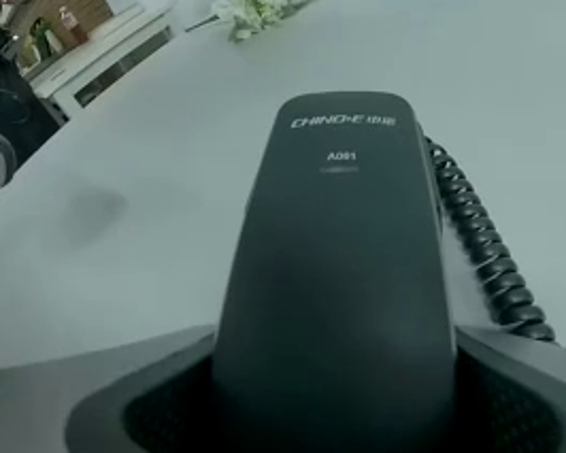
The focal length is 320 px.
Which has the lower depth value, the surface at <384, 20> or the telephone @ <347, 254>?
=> the telephone @ <347, 254>
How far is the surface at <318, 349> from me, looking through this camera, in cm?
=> 8.1 cm
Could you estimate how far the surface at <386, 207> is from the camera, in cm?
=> 9.4 cm
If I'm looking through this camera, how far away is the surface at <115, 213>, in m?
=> 0.243 m
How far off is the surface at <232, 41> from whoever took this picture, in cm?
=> 40.1 cm
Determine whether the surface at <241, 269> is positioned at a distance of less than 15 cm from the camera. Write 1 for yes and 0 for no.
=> 1
